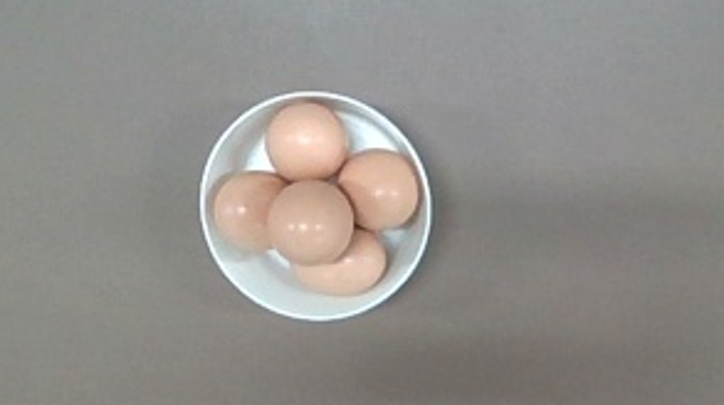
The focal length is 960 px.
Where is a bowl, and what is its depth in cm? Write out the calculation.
Location: (260, 275)
Edge pixels: (201, 206), (431, 206)
Size in the image = 431 - 201 = 230 px
True size ≈ 12.0 cm
Distance = focal length · true size / size in the image = 960 · 12.0 / 230 = 50.1 cm
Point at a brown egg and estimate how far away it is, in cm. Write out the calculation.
Location: (381, 188)
Edge pixels: (379, 151), (379, 228)
Size in the image = 228 - 151 = 77 px
True size ≈ 3.9 cm
Distance = focal length · true size / size in the image = 960 · 3.9 / 77 = 48.6 cm
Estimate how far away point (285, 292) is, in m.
0.514
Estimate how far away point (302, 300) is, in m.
0.513
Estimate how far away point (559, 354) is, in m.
0.553
